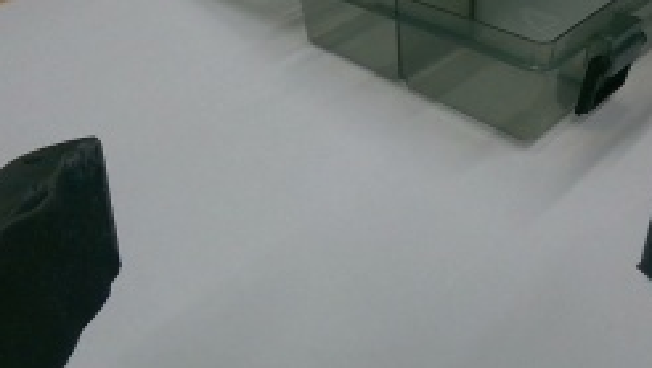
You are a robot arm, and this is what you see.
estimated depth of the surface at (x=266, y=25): 30.1 centimeters
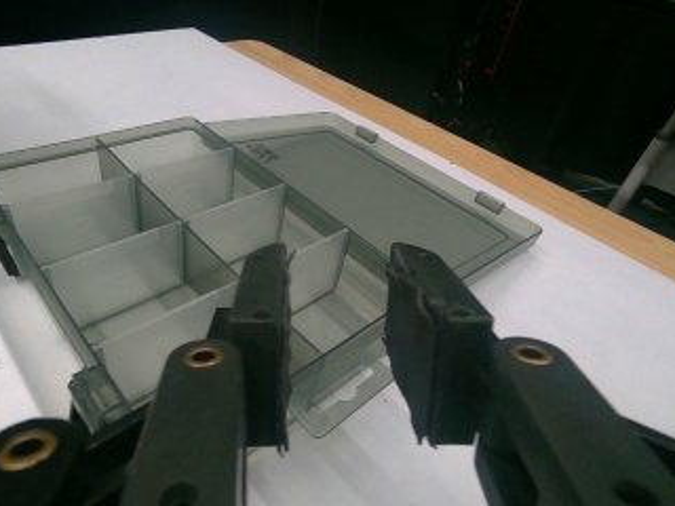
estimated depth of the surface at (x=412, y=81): 151.0 centimeters
